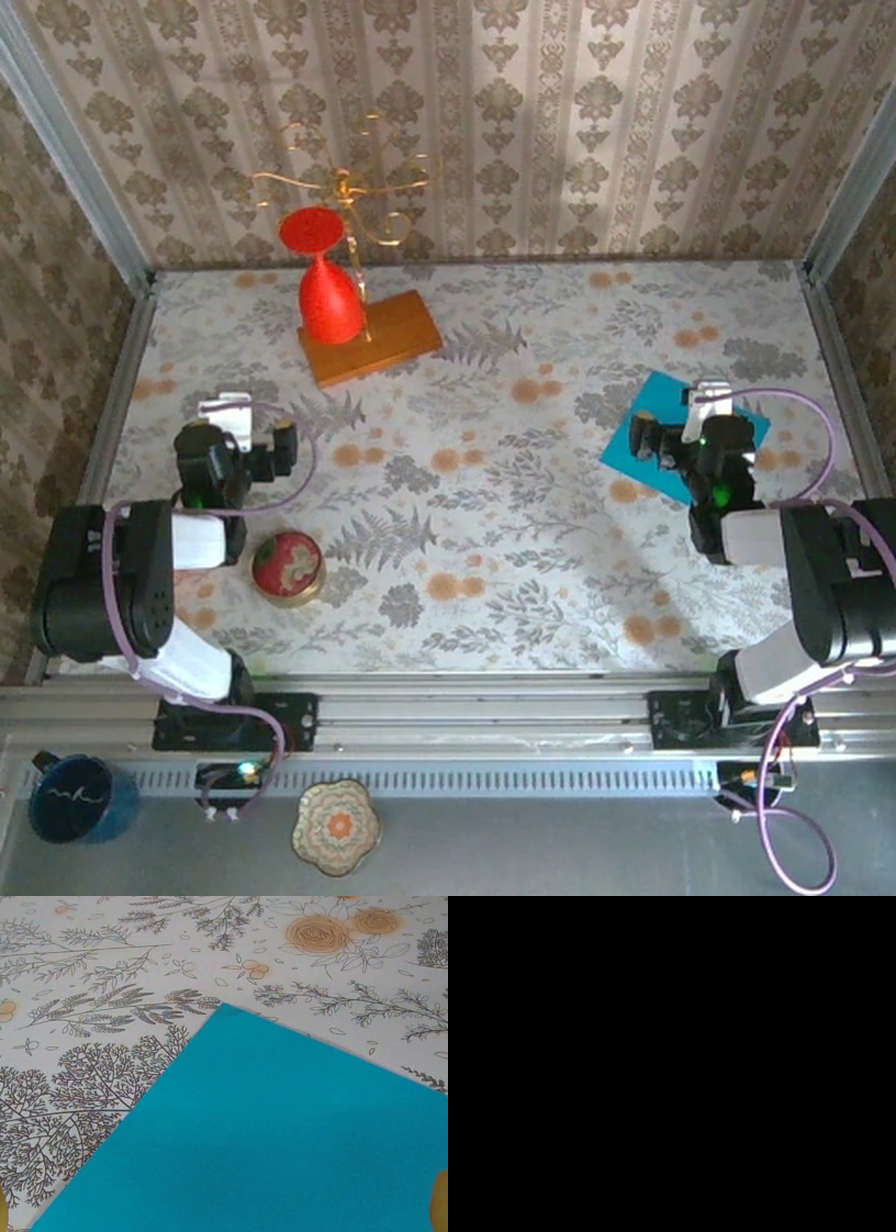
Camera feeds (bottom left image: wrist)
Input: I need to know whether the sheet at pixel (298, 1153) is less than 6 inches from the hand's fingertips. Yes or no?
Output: yes
